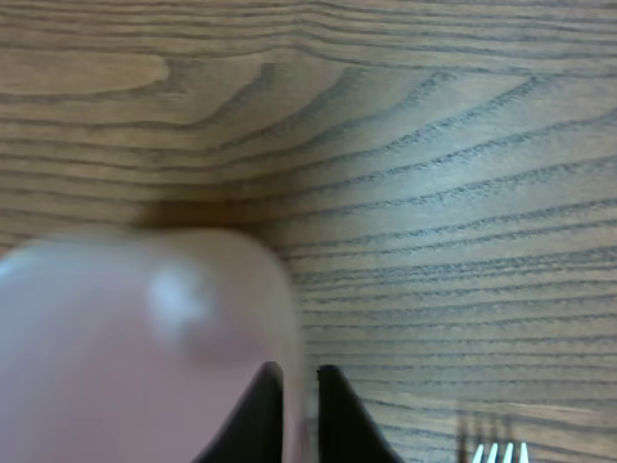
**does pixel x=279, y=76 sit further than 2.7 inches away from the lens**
yes

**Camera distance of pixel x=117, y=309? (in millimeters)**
162

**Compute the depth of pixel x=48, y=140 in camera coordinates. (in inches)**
6

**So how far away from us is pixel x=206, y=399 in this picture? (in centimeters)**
16

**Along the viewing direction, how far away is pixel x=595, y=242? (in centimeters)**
15

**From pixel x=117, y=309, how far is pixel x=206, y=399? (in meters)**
0.05

